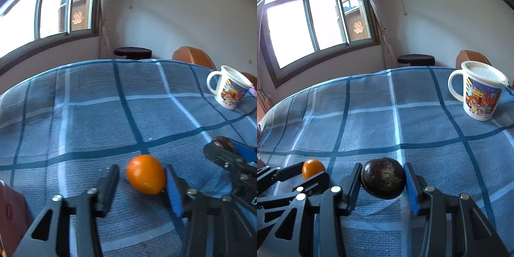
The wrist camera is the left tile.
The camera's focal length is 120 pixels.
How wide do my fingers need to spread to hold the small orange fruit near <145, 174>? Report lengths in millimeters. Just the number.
34
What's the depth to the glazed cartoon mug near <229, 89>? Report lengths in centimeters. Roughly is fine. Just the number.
22
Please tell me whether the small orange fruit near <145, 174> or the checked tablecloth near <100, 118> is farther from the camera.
checked tablecloth
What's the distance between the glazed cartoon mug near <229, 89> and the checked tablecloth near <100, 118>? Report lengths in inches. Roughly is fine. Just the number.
12
